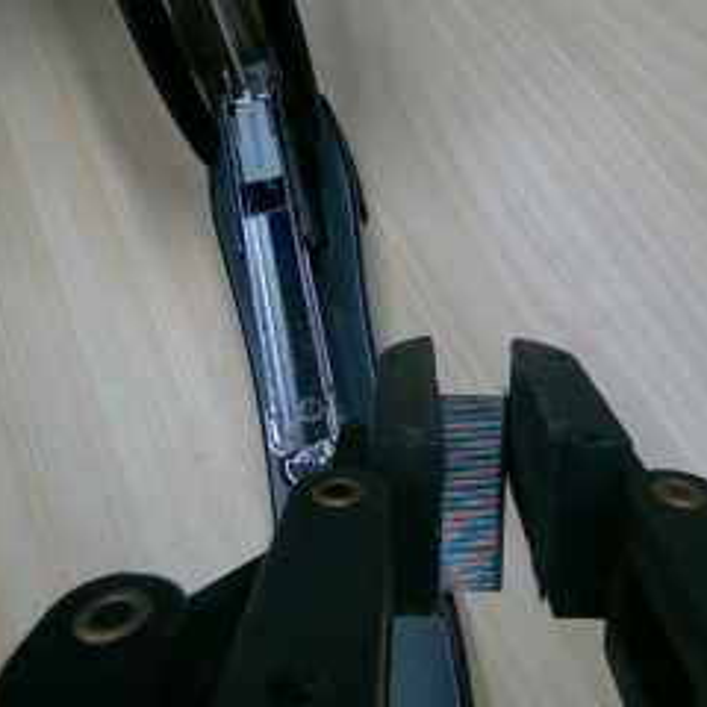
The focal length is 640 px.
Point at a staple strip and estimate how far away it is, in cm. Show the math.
Pixel: (472, 490)
Edge pixels: (471, 590), (475, 396)
Size in pixels = √((475 - 471)² + (590 - 396)²) = 194 px
Actual size ≈ 3.0 cm
Distance from the camera = focal length × actual size / size in pixels = 640 × 3.0 / 194 = 9.9 cm
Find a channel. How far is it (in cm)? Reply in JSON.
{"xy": [284, 313], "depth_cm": 18.2}
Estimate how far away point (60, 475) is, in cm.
21.3
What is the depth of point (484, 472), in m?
0.10
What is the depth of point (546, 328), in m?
0.21
